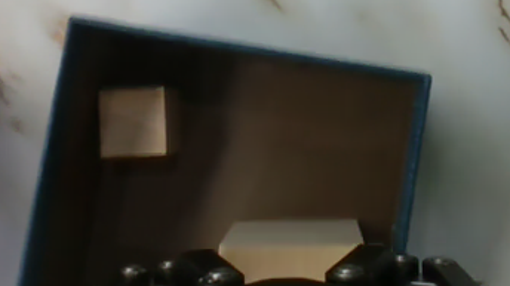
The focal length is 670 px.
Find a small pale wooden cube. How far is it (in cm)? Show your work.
Position in the image: (138, 108)
Edges: (100, 122), (174, 122)
Apparent size = 174 − 100 = 74 px
Physical size ≈ 3.4 cm
Distance from the camera = focal length × physical size ÷ apparent size = 670 × 3.4 ÷ 74 = 30.8 cm
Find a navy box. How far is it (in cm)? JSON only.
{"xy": [303, 123], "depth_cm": 32.9}
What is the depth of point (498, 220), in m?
0.32
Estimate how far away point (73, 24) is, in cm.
26.8
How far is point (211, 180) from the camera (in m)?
0.33
